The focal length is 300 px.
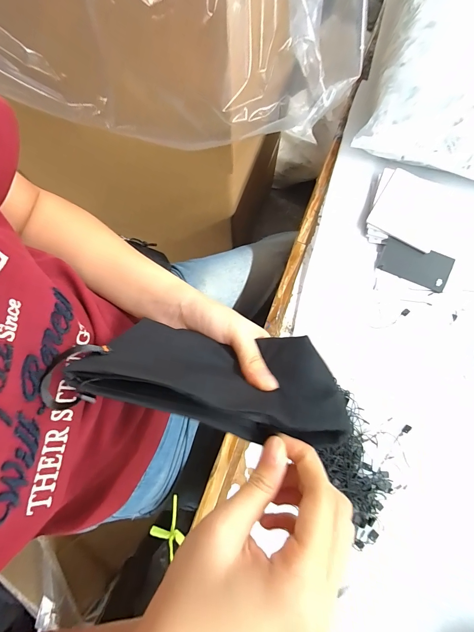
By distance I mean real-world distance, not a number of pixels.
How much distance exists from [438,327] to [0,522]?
1.544ft

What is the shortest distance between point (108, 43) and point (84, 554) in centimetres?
84.2

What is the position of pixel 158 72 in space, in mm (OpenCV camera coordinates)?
(-95, -297, 360)

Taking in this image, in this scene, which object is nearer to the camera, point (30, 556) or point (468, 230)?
point (468, 230)

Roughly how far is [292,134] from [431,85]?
72.7 centimetres

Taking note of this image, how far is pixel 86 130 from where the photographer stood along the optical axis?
0.503 meters

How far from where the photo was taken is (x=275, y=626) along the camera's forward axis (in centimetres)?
12.4

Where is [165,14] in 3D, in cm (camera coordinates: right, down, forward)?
(-7.3, -31.1, 30.4)

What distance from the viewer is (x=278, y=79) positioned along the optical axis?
1.220 feet

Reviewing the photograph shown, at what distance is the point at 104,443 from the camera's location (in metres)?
0.249

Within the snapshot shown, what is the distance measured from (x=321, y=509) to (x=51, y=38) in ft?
1.888

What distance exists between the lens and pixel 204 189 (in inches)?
22.97

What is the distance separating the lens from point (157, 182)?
589 mm

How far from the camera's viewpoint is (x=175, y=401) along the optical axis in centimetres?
19.2

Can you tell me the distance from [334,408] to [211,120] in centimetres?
39.5

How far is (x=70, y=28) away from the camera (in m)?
0.358

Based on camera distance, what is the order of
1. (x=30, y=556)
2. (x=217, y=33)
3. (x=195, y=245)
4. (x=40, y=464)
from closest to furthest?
1. (x=40, y=464)
2. (x=217, y=33)
3. (x=30, y=556)
4. (x=195, y=245)

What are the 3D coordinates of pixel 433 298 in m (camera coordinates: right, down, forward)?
(0.265, -0.024, 0.398)

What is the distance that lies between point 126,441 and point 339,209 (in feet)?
1.332

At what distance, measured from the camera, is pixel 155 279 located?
0.285 meters

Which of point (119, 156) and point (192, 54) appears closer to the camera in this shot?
point (192, 54)

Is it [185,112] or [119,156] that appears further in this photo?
[119,156]

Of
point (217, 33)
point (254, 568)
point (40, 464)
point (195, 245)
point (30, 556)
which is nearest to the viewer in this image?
point (254, 568)
